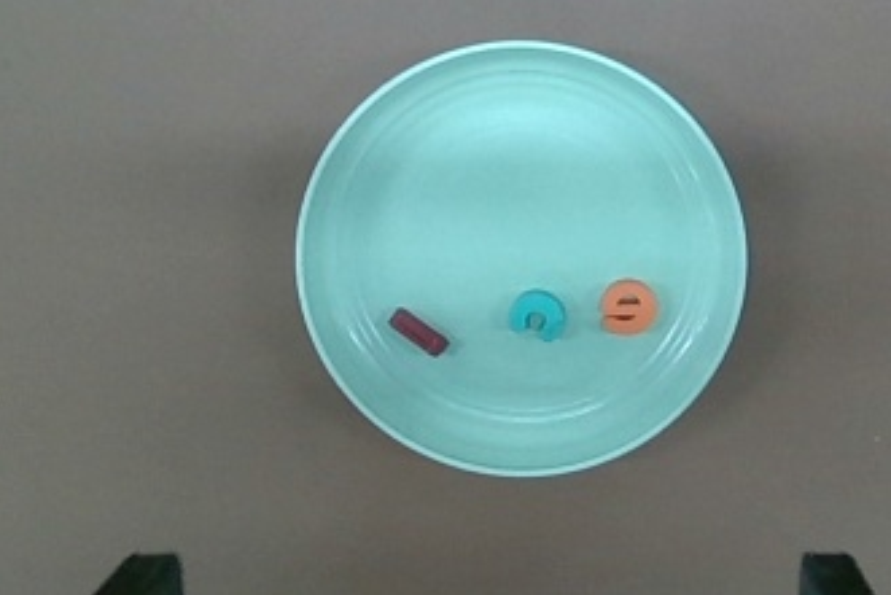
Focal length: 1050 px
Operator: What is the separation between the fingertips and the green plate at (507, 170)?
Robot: 31.3 centimeters
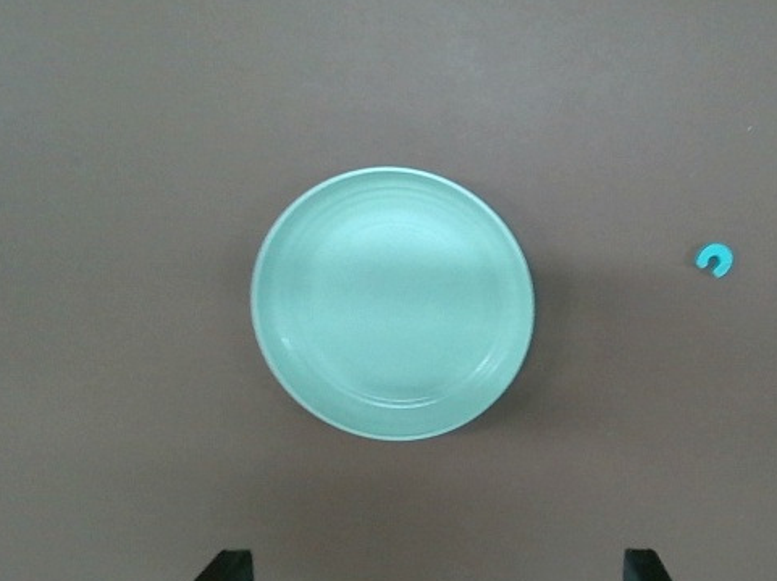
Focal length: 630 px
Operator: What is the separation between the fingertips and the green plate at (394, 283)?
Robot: 31.1 centimeters
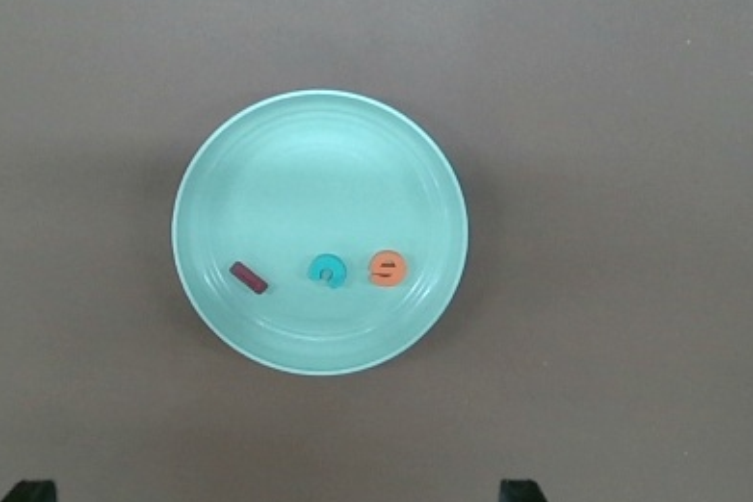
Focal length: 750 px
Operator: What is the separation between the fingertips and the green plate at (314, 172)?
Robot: 35.8 centimeters
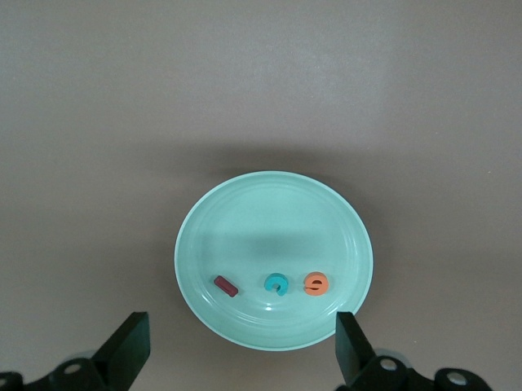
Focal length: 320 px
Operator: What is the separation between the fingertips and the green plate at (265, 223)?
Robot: 16.5 centimeters
